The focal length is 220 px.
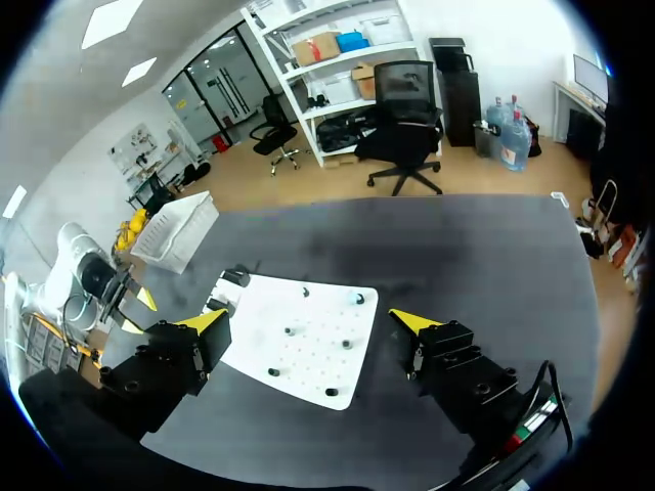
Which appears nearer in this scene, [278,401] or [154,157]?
[278,401]

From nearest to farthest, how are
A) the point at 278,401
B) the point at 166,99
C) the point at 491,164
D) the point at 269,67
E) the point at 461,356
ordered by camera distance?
the point at 461,356
the point at 278,401
the point at 491,164
the point at 269,67
the point at 166,99

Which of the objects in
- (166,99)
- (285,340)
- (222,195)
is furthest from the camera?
(166,99)

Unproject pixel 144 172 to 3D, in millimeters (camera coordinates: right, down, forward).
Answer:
(-3388, -1312, 3174)

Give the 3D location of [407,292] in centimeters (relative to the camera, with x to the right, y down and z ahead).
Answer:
(11.7, 6.8, 25.2)

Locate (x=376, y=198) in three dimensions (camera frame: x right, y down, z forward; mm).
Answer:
(112, -73, 387)

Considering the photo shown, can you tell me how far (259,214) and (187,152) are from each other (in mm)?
4703

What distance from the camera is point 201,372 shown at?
64 mm

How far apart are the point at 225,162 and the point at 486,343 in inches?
165.93

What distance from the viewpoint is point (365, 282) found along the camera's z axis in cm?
28.6

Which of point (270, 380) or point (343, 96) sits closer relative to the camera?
point (270, 380)

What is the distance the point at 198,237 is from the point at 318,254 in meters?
0.369

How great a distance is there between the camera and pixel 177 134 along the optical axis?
367.0cm

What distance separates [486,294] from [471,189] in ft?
4.529

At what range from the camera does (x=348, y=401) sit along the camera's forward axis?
0.185m

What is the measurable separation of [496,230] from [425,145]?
3.322 feet

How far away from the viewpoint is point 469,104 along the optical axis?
1.196 m

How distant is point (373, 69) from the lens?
113.9 centimetres

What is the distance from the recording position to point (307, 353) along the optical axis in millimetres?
242

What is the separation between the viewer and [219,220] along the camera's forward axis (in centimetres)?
57.3

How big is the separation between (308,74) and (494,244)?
218.9 centimetres

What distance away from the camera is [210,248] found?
1.638ft

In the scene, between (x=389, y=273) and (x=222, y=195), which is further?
(x=222, y=195)
